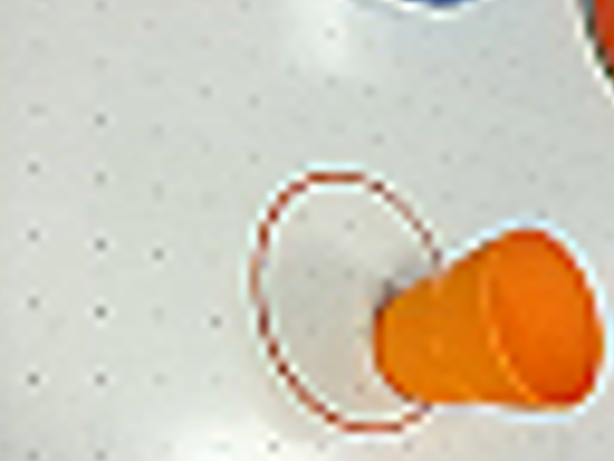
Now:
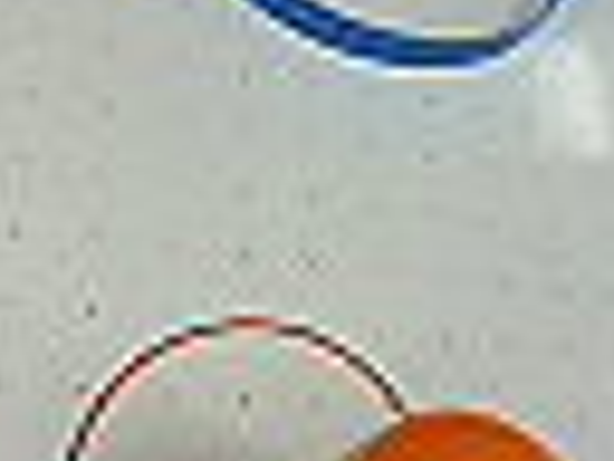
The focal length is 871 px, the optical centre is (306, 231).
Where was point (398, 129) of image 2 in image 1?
[414, 48]
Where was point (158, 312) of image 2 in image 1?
[293, 162]
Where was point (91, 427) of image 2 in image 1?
[268, 235]
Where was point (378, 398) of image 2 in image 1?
[416, 236]
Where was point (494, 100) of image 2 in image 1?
[464, 35]
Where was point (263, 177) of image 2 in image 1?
[342, 72]
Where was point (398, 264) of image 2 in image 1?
[420, 144]
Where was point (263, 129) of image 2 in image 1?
[339, 37]
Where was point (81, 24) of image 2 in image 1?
out of view
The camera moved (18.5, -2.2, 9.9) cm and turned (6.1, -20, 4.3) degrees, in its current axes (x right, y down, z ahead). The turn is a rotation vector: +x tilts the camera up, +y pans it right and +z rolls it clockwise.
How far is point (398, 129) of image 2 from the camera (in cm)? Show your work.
Same point in image 1: (414, 48)
Lens distortion: small
Corrected for the turn = (414, 48) rotated by (-6.1, 20, -4.3) degrees = (733, 109)
Parallax in x = 733 - 398 = 335 px
Pixels from centre = 733 - 306 = 427 px
Depth = (focal length × move right - pixels from centre × move ahead) / parallax = (871 × 18.5 - 427 × 9.9) / 335 = (16113.5 - 4227.3) / 335 = 11886.2 / 335 = 35.5 cm
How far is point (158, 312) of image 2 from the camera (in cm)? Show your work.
Same point in image 1: (293, 162)
Lens distortion: small
Corrected for the turn = (293, 162) rotated by (-6.1, 20, -4.3) degrees = (606, 244)
Parallax in x = 606 - 158 = 448 px
Pixels from centre = 606 - 306 = 300 px
Depth = (focal length × move right - pixels from centre × move ahead) / parallax = (871 × 18.5 - 300 × 9.9) / 448 = (16113.5 - 2970) / 448 = 13143.5 / 448 = 29.3 cm
